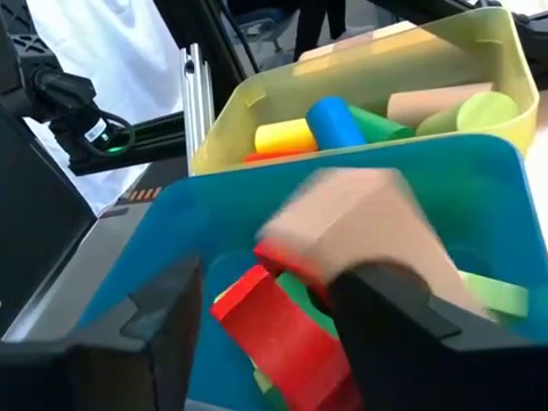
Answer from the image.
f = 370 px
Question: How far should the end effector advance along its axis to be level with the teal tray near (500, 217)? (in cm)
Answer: 4.9 centimeters forward.

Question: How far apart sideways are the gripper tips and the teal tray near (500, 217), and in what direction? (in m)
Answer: 0.107 meters to the right, more or less.

